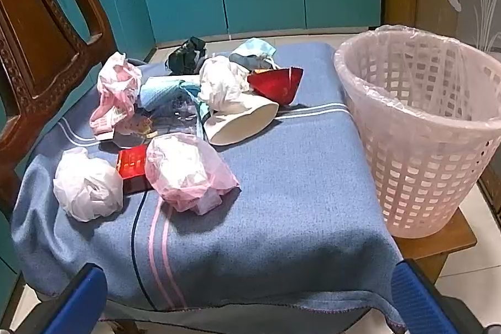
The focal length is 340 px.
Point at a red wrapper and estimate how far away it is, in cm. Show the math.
Location: (276, 83)
Endpoints: (274, 69), (279, 106)
Size in the image = sqrt((279 - 274)^2 + (106 - 69)^2) = 37 px
True size ≈ 4.8 cm
Distance = focal length * true size / size in the image = 340 * 4.8 / 37 = 44.1 cm
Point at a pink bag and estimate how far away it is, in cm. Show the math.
Location: (187, 171)
Endpoints: (156, 137), (216, 207)
Size in the image = sqrt((216 - 156)^2 + (207 - 137)^2) = 92 px
True size ≈ 8.5 cm
Distance = focal length * true size / size in the image = 340 * 8.5 / 92 = 31.4 cm
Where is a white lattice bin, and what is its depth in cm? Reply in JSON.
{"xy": [428, 132], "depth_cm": 33.3}
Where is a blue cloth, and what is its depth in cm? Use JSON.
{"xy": [256, 218], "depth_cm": 31.2}
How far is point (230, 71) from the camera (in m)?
0.384
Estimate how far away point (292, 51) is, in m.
0.579
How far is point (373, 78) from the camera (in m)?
0.532
